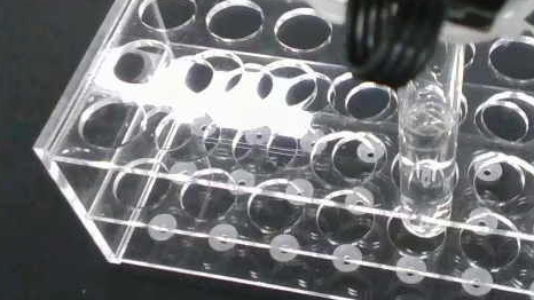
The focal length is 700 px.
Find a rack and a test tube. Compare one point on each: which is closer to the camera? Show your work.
Rack: pixel (353, 223), depth ≈ 25.6 cm
Test tube: pixel (426, 170), depth ≈ 20.1 cm
Compare the depths: 20.1 < 25.6
Closer: test tube
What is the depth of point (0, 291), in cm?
25.8
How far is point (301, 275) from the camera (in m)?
0.258
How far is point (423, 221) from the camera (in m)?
0.221
